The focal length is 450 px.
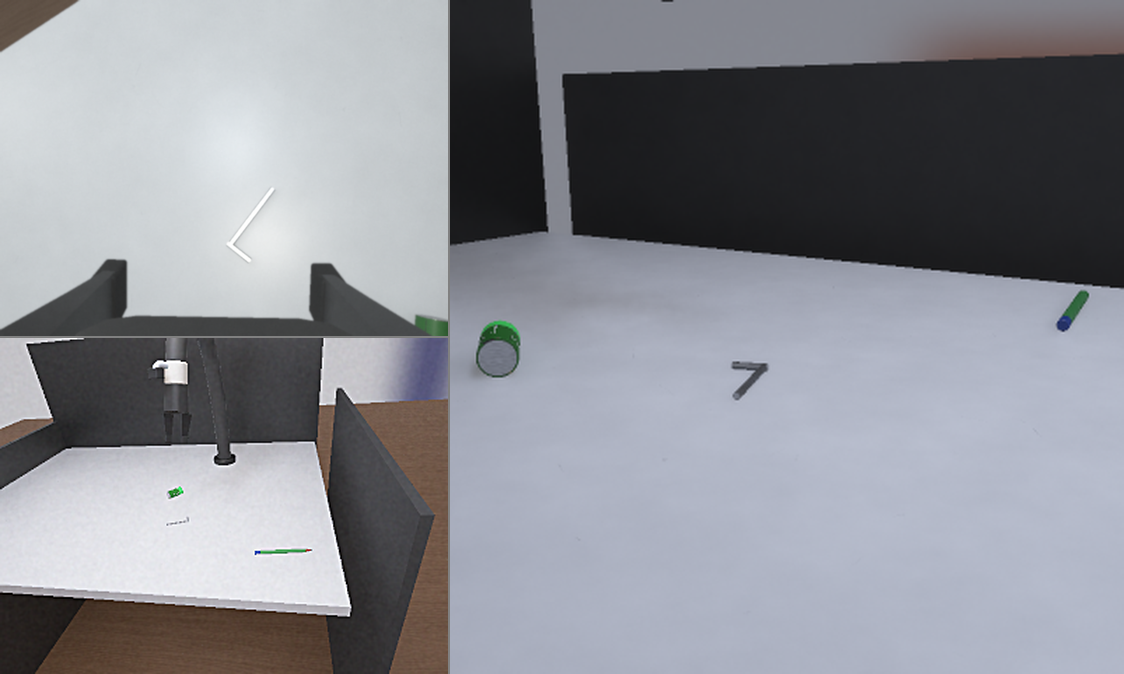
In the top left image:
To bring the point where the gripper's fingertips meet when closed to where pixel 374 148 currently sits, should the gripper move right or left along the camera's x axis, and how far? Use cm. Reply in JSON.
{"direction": "right", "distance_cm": 13.2}

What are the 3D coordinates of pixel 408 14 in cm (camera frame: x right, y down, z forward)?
(16.8, -14.0, 40.6)

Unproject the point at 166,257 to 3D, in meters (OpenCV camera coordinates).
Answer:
(-0.051, 0.078, 0.387)

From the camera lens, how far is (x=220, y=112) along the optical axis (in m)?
0.406

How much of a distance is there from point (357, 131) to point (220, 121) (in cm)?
12.2

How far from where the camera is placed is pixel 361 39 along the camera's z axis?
0.406 metres

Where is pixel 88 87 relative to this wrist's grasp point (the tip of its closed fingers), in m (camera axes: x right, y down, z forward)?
(-0.126, -0.116, 0.271)

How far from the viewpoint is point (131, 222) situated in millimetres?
396

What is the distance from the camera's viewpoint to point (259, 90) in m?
0.406

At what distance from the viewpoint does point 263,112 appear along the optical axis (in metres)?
0.402

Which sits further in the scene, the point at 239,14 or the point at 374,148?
the point at 239,14

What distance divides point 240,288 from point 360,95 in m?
0.199

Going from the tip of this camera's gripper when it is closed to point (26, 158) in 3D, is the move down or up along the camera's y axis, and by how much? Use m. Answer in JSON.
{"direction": "up", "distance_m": 0.049}

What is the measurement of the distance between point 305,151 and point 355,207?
2.52 inches

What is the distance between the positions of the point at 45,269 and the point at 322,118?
11.03 inches

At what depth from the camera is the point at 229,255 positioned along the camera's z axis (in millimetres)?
382

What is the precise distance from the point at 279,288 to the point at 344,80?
19.2 cm

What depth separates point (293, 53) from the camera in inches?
16.13

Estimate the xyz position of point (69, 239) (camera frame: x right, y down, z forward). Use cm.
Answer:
(-13.9, 6.4, 39.8)

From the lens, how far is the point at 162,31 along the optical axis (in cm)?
42.6

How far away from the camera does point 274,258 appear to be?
37.8 cm

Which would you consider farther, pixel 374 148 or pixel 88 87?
pixel 88 87

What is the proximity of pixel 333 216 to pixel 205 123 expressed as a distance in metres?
0.139

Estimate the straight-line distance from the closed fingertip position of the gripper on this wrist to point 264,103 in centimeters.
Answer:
27.3
